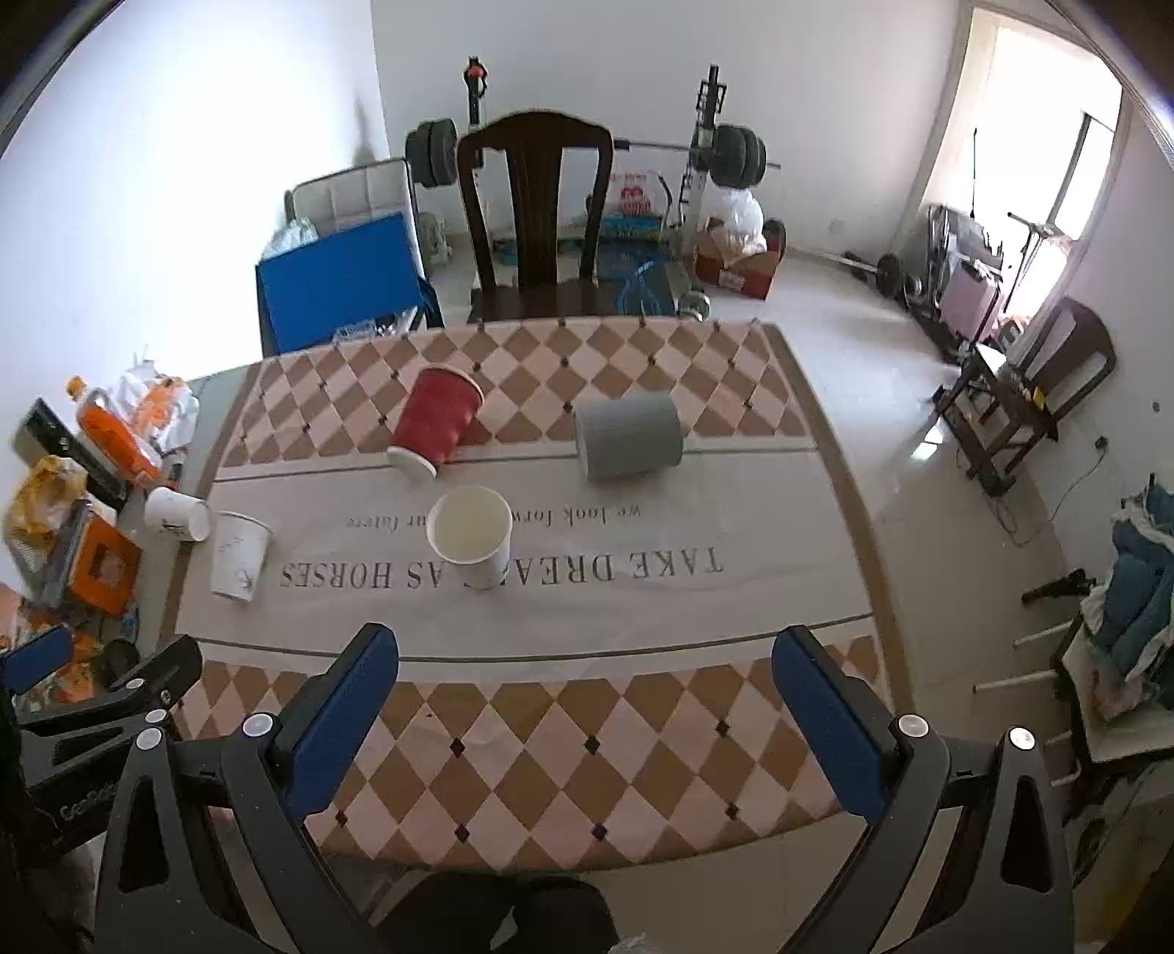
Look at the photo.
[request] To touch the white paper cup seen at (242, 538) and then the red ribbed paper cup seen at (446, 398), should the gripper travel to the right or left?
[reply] right
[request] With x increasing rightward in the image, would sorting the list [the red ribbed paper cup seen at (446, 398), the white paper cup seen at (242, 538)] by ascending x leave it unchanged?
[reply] no
